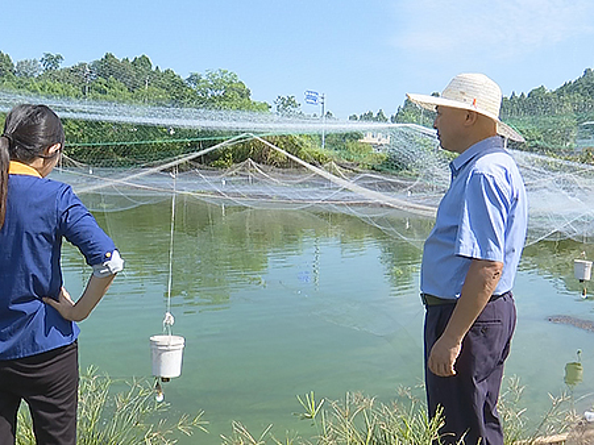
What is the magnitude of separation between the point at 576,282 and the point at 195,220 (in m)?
8.46

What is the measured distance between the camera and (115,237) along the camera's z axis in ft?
35.1

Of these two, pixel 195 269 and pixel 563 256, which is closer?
pixel 195 269

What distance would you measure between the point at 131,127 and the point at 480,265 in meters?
7.08

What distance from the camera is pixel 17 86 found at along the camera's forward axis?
609 cm

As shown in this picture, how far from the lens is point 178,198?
62.2 feet

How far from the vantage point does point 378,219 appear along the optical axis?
15060 millimetres

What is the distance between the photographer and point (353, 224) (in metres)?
15.6

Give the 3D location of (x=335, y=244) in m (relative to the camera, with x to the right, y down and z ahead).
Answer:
(0.69, 0.40, 11.65)

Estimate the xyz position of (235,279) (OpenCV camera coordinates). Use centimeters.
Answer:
(-75, 69, 766)

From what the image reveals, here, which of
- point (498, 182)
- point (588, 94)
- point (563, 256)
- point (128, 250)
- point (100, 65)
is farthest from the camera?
point (563, 256)

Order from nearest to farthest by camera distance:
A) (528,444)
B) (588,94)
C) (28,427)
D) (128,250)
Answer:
(28,427) < (528,444) < (588,94) < (128,250)

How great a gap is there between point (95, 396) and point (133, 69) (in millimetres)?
6010

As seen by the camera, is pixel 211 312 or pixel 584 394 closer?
pixel 584 394

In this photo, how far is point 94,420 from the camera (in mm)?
2168

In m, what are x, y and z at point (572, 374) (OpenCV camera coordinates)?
(2.07, 1.15, 4.92)

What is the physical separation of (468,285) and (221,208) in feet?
54.7

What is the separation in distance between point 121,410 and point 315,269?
20.5 feet

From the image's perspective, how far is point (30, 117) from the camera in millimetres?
1510

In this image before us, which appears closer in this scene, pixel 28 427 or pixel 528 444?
pixel 28 427

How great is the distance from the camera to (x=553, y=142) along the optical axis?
727cm

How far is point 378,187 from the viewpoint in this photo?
15423mm

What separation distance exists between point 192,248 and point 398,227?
15.8 feet
